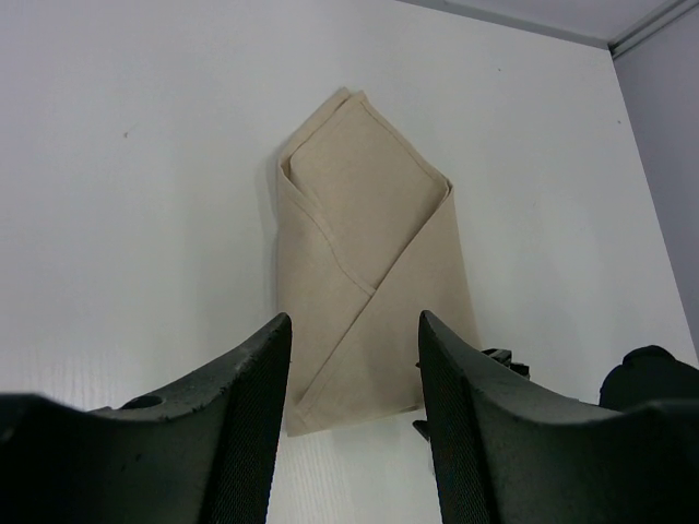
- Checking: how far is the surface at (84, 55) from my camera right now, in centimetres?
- about 36.9 centimetres
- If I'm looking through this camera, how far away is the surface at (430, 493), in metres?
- about 0.427 metres
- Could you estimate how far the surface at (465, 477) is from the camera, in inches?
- about 3.2 inches
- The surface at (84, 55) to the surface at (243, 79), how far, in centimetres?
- about 13.7 centimetres
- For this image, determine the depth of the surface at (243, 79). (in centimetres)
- about 43.0 centimetres
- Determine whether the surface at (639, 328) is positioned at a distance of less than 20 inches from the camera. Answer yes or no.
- no
